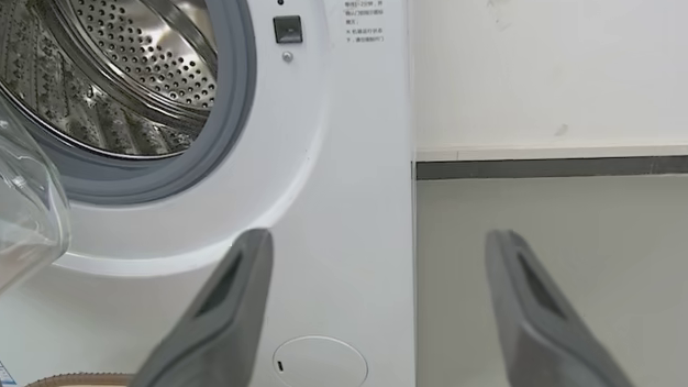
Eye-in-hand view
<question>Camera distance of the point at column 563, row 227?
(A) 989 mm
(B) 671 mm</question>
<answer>A</answer>
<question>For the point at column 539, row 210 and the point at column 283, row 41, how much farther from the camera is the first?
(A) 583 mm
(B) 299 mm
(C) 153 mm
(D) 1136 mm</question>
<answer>A</answer>
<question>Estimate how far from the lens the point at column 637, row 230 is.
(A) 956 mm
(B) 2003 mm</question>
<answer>A</answer>
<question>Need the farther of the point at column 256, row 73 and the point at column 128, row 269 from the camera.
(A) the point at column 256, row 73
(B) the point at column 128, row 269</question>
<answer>B</answer>
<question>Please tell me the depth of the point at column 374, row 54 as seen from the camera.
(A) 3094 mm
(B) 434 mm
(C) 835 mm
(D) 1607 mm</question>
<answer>B</answer>
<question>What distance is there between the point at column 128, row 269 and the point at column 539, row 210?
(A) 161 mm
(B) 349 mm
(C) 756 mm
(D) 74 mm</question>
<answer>C</answer>
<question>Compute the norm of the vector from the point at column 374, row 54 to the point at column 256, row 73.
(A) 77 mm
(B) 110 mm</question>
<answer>B</answer>
